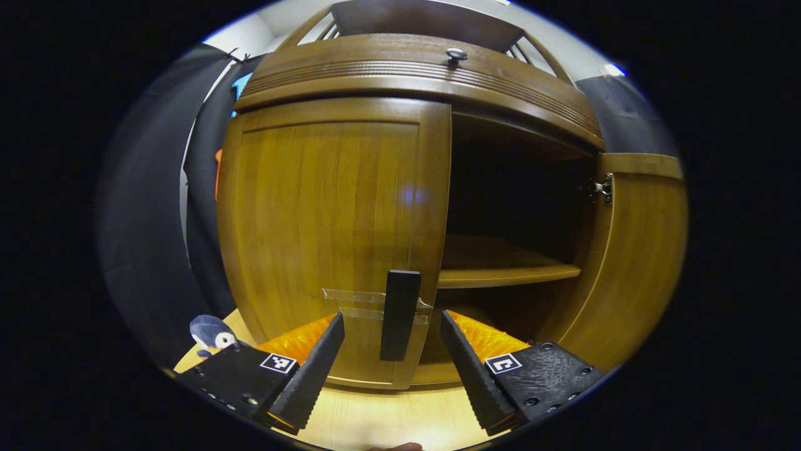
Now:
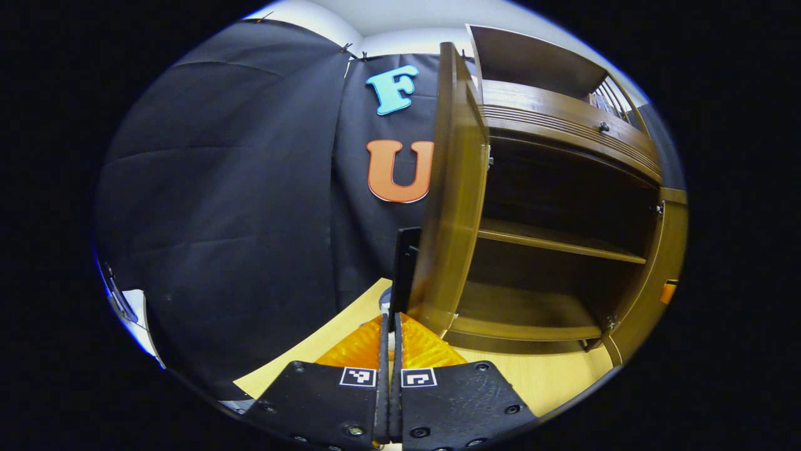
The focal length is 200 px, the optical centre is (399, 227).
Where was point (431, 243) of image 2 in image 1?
moved
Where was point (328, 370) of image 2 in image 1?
on the gripper
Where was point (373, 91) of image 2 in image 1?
[235, 93]
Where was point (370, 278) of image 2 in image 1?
hidden
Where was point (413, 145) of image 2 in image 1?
hidden
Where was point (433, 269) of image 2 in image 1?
moved
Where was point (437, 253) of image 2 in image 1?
moved
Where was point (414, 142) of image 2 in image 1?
hidden
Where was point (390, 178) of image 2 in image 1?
hidden
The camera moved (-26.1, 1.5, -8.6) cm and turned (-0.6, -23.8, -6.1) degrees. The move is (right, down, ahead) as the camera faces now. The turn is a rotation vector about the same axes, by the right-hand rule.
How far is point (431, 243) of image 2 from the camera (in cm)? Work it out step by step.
Match in image 1: it moved, so can't triangulate
Depth by eye: about 12.1 cm
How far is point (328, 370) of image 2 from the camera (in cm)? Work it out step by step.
Match in image 1: it moves with the camera, so can't triangulate
Depth by eye: about 5.9 cm
